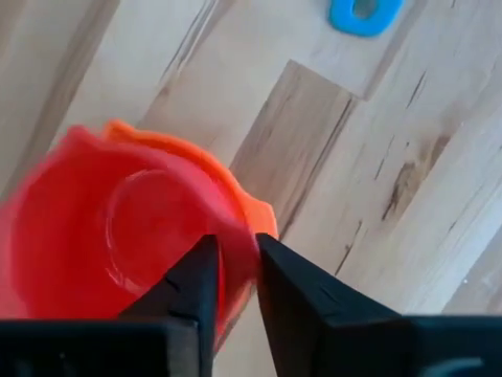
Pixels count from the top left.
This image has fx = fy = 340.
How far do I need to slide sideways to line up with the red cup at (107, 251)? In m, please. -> left by 0.056 m
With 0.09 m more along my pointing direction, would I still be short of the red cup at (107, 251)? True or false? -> false
